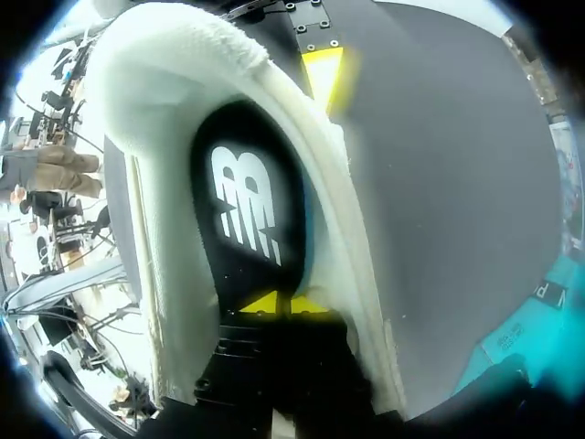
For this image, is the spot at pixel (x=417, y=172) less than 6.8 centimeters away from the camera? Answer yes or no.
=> No.
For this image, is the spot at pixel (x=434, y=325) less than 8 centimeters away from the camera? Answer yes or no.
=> No.
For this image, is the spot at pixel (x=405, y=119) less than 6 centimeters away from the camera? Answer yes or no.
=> No.
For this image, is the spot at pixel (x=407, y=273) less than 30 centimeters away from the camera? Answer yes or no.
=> Yes.
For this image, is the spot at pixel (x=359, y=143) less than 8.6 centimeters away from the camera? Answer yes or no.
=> No.
